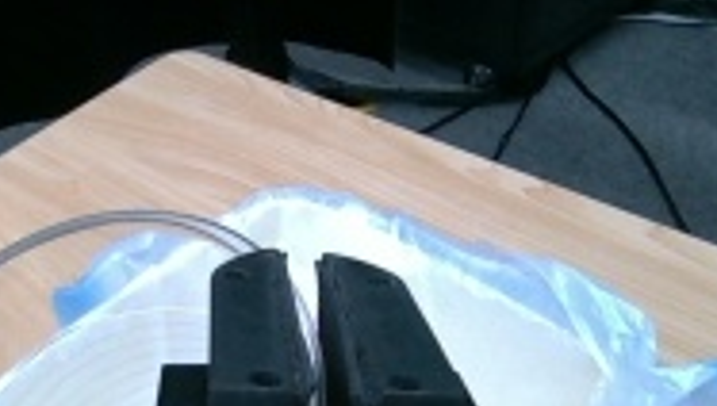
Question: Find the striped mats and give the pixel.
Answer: no striped mats visible

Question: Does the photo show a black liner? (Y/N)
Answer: N

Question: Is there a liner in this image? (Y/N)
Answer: Y

